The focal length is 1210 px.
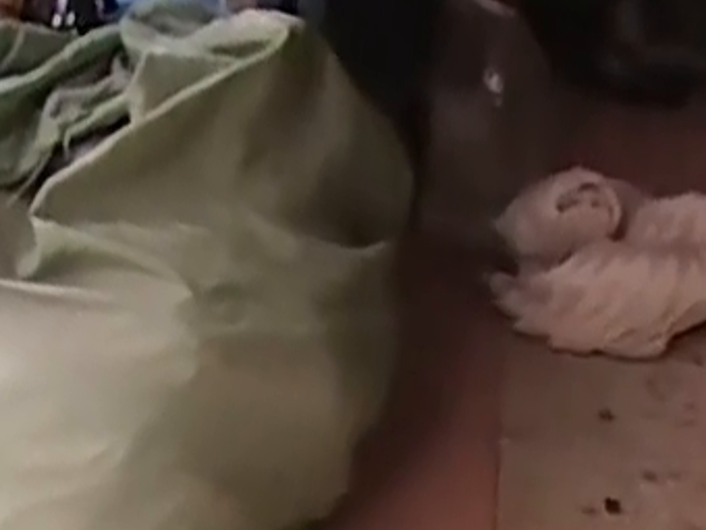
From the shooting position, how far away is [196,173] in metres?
1.241

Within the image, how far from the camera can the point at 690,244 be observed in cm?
177.8

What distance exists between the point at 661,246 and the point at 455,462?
0.519 m

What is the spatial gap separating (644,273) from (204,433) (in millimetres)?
846

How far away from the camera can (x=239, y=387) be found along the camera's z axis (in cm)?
117.5

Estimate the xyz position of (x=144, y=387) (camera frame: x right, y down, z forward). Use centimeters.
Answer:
(-19.3, 11.4, 113.8)

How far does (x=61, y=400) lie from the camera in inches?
43.22

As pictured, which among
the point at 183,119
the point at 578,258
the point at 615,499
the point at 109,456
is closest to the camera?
the point at 109,456

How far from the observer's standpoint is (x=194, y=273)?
1149 mm

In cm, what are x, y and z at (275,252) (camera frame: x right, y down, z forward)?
(-7.6, -1.2, 120.0)

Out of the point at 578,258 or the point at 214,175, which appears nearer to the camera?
the point at 214,175

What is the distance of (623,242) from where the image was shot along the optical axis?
1869 mm

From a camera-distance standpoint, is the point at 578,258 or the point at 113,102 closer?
the point at 113,102

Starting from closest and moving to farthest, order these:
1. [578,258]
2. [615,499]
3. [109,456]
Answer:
[109,456], [615,499], [578,258]

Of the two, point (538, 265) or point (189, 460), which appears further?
point (538, 265)

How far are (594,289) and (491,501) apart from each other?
1.270 ft

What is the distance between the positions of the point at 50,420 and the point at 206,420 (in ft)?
0.497

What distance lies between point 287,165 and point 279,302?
6.83 inches

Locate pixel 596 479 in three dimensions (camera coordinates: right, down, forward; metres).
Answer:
(0.303, 0.266, 1.479)

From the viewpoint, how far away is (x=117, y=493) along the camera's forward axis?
42.52 inches

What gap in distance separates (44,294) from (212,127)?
233 mm

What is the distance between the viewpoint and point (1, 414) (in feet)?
3.557

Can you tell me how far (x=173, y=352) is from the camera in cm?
113.6
